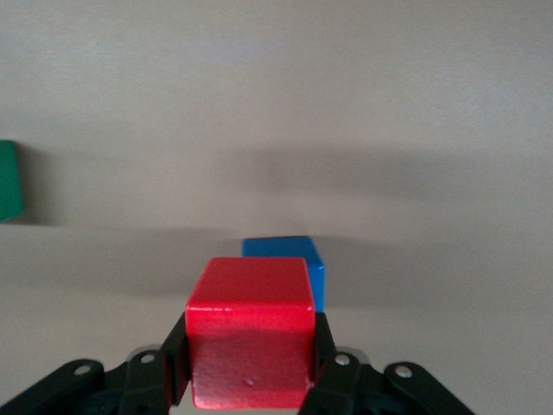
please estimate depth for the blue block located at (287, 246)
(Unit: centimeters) 23
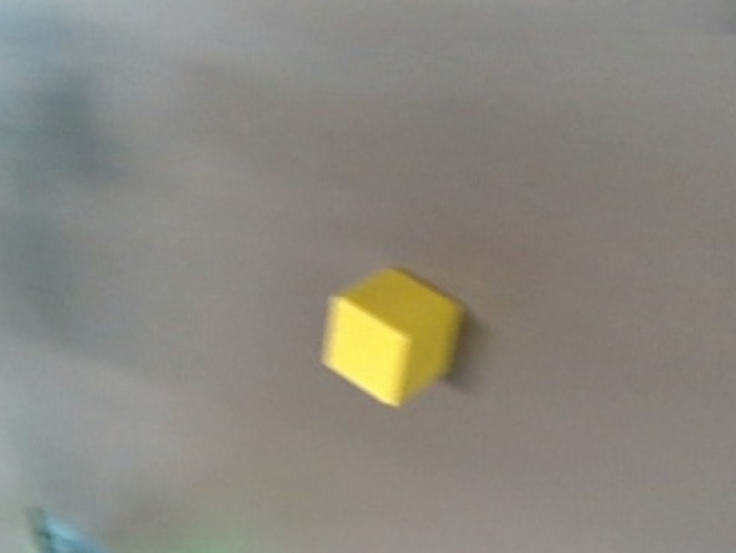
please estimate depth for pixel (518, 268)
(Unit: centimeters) 44
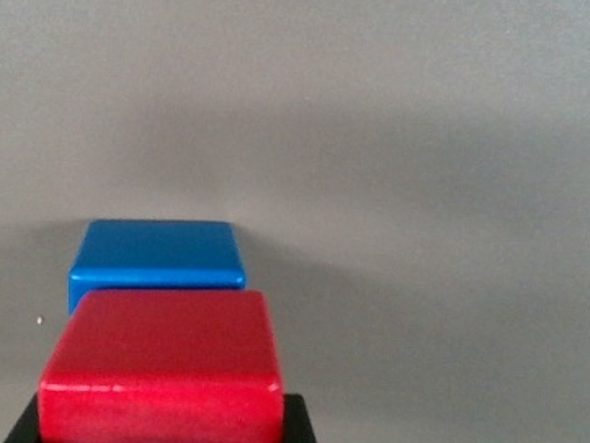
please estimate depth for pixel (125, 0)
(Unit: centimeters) 20
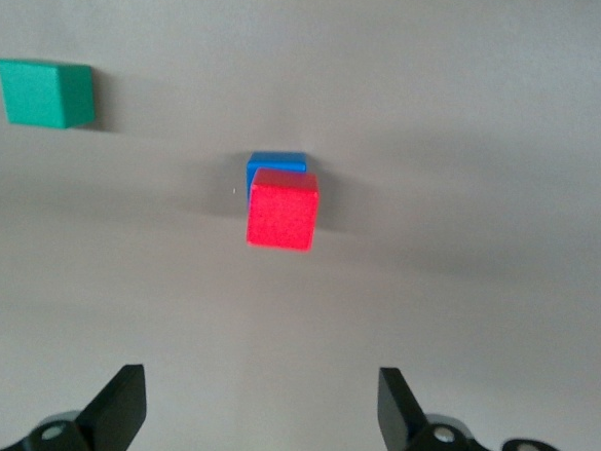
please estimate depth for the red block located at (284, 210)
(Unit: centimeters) 29
